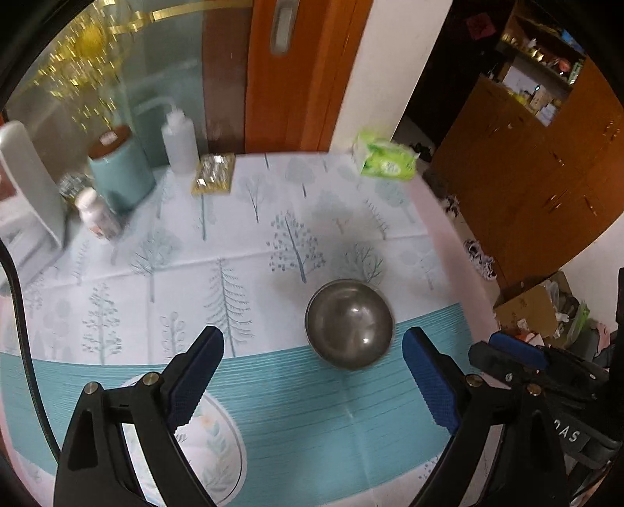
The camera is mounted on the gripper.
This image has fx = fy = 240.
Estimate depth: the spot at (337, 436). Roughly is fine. 24cm.
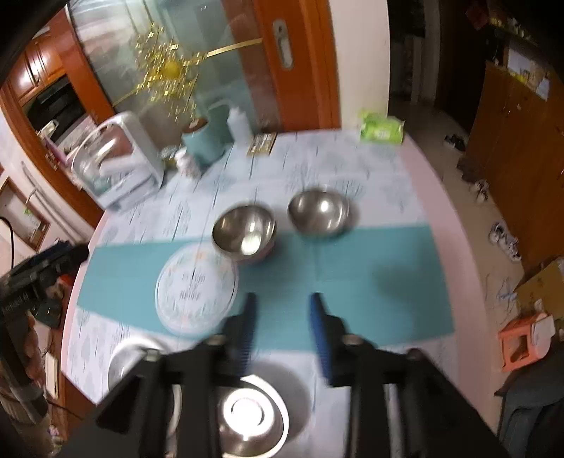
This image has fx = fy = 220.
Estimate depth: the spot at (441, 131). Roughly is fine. 170cm.
